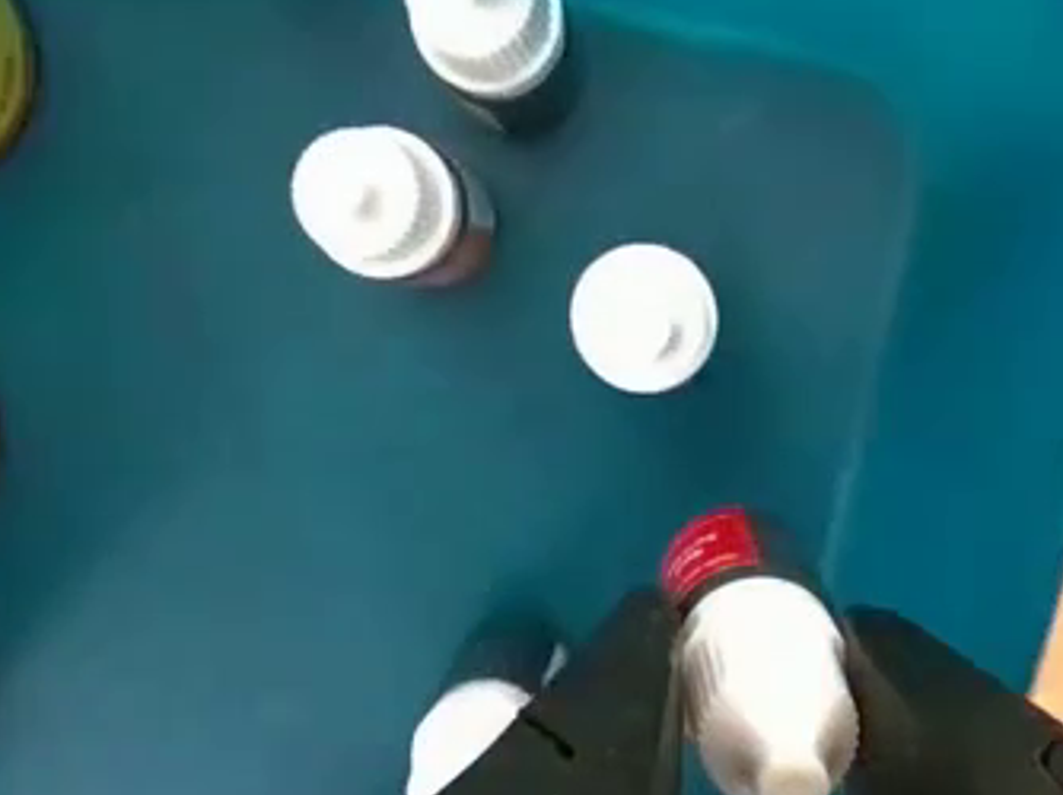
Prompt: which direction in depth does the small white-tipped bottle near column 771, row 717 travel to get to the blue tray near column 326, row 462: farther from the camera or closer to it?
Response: farther

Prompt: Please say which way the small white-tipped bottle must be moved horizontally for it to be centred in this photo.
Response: left

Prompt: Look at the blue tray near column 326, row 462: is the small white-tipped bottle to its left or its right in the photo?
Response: right

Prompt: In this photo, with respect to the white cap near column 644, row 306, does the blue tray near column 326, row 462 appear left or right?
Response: left

